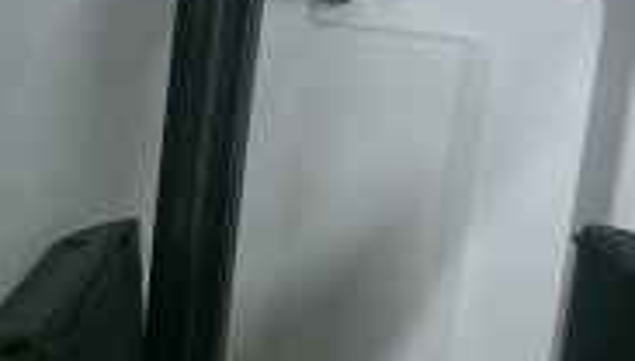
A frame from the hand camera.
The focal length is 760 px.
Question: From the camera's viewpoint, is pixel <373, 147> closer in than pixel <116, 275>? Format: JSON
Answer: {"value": false}

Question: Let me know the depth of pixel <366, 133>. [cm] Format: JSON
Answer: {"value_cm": 15.2}

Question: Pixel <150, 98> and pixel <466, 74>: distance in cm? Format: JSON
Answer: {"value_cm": 6.1}

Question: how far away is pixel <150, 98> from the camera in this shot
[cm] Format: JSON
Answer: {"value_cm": 14.6}

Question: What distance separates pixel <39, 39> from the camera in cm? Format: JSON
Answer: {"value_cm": 14.3}

